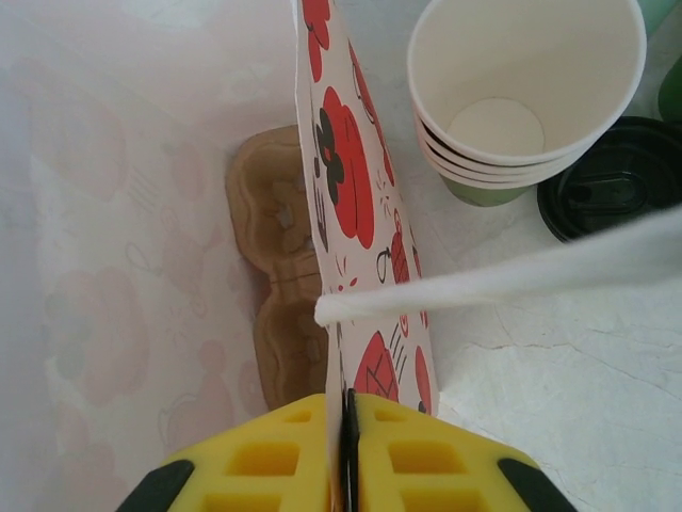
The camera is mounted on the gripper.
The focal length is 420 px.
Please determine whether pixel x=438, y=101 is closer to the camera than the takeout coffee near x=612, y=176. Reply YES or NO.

YES.

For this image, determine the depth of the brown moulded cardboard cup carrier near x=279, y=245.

About 31.8 cm.

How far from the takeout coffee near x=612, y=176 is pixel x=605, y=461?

About 19.0 cm.

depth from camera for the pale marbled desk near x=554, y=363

About 29.2 cm.

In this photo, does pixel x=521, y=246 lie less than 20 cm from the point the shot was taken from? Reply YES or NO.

NO.

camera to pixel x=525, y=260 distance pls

About 29.2 cm.

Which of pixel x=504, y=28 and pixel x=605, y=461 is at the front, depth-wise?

Pixel x=504, y=28.

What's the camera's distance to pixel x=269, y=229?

About 31.6 cm.

